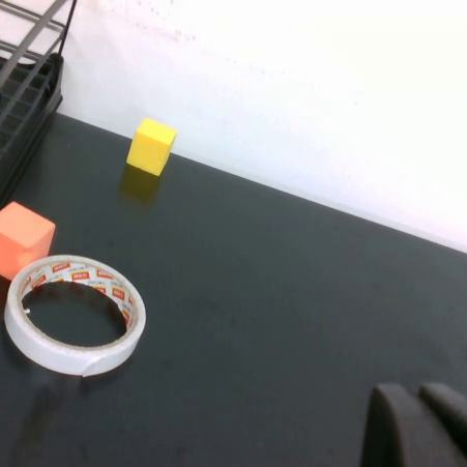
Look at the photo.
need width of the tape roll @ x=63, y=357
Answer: 9.2 cm.
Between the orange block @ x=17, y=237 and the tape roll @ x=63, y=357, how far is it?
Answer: 9.3 cm.
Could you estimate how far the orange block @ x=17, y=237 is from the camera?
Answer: 43.4 cm.
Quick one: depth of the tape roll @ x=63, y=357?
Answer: 39.9 cm.
